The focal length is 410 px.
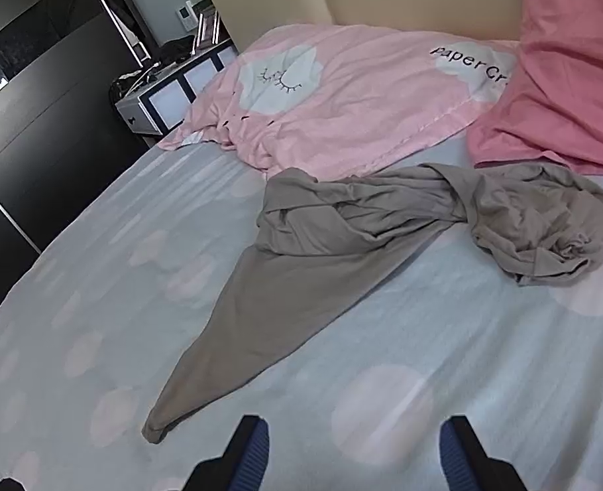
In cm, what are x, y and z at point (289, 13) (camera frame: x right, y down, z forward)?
(-4.1, -52.7, 81.7)

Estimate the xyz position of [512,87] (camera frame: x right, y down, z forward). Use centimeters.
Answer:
(23.7, -19.7, 40.9)

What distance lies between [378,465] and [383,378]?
6.0cm

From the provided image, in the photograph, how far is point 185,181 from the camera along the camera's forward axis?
669mm

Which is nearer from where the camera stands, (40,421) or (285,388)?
(285,388)

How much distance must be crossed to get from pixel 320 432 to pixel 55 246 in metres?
0.824

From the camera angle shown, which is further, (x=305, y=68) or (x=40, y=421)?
(x=305, y=68)

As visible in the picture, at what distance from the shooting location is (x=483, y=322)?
0.831 ft

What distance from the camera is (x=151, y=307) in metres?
0.435

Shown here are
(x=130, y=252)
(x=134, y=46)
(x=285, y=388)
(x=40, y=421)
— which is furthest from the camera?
(x=134, y=46)

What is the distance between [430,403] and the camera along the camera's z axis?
0.742ft

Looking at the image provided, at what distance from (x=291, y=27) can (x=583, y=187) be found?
68.6 centimetres

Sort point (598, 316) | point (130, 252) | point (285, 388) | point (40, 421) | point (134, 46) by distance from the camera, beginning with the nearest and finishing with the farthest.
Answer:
point (598, 316) → point (285, 388) → point (40, 421) → point (130, 252) → point (134, 46)

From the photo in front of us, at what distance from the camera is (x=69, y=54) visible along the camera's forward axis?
1.415 meters

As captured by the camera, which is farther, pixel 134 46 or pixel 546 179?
pixel 134 46

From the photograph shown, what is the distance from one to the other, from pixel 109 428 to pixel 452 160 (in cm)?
44.3

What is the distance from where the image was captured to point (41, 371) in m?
0.463

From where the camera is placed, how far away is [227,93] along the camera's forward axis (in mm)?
741

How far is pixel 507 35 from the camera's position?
522 mm

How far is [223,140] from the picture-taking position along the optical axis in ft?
2.263

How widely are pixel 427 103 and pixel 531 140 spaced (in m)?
0.150

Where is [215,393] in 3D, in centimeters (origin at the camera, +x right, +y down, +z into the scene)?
(-7.0, 11.3, 30.0)

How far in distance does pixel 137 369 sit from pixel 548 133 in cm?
47.5
